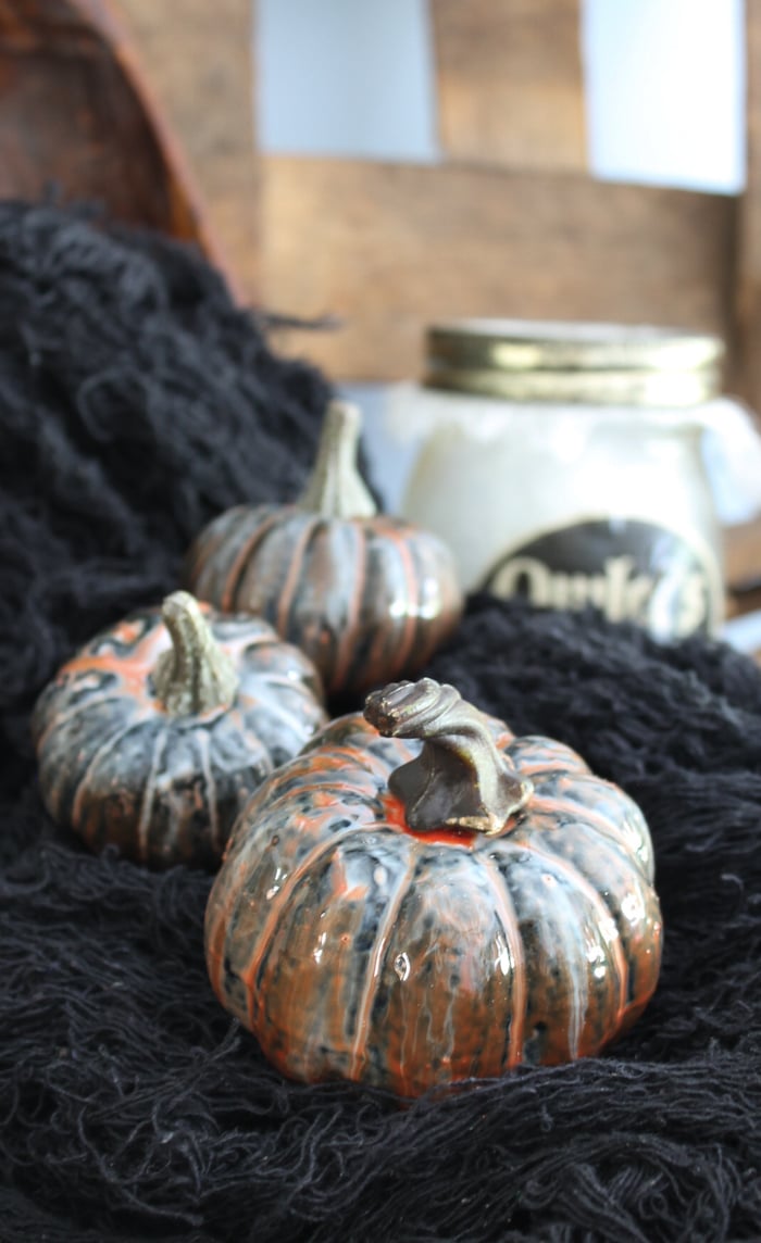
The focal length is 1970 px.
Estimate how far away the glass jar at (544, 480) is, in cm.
51.7
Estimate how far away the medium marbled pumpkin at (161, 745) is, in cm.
37.1
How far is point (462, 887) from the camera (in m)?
0.312
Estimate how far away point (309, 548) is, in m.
0.422
